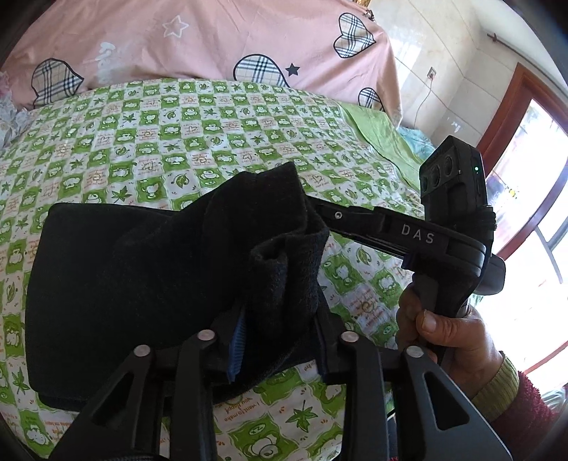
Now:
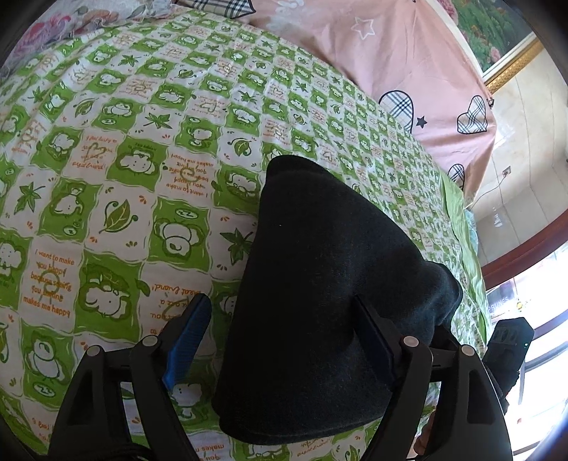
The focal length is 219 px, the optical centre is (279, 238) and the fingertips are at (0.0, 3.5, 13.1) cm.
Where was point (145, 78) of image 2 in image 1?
[15, 196]
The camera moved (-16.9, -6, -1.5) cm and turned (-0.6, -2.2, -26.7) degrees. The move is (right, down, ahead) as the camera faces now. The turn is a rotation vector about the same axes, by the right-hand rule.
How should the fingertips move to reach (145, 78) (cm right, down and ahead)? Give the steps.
In image 1: (15, 196)
Lens distortion: too large to triangulate
Depth by eye ≈ 15.0 cm
Right of the camera ≈ -14.0 cm
Down from the camera ≈ -16.7 cm
Offset = (right, down, depth) - fingertips = (-14.0, -16.7, 15.0) - (0.0, 3.5, 13.1) = (-14.0, -20.2, 1.9) cm
Would the fingertips close on that exact spot? no
